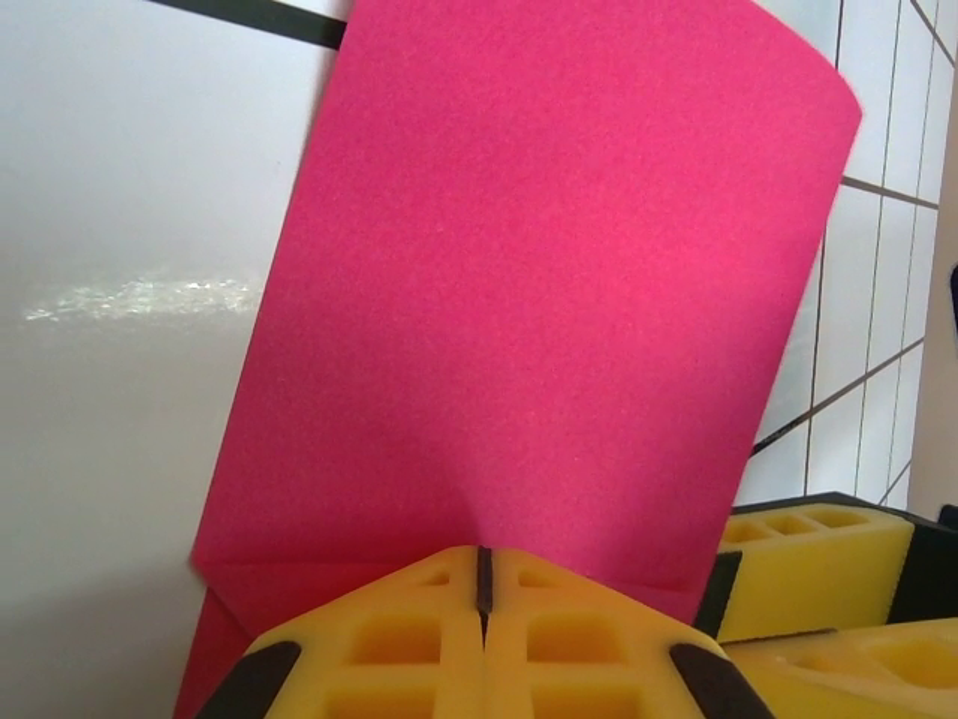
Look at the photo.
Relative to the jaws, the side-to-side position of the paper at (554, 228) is 1.2 centimeters right.
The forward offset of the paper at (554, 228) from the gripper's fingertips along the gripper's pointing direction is 3.3 centimeters.
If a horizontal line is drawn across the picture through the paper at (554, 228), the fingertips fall below it.
